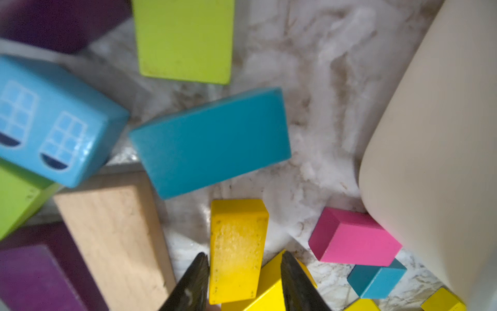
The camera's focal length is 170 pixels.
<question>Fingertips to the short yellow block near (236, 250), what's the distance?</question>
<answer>1.3 cm</answer>
